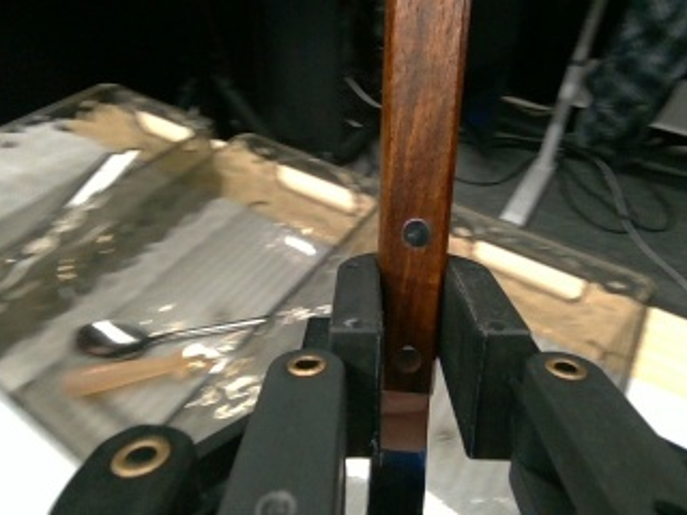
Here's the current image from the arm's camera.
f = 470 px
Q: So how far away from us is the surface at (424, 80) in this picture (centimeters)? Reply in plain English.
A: 7.7cm.
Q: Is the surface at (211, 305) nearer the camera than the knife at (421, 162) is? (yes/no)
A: No.
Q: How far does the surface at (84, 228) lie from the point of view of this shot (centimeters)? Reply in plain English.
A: Roughly 36.3cm from the viewpoint.
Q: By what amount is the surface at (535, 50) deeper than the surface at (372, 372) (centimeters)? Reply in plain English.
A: About 171.4cm further away.
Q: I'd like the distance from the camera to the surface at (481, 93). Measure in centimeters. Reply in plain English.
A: 150.9cm, roughly.
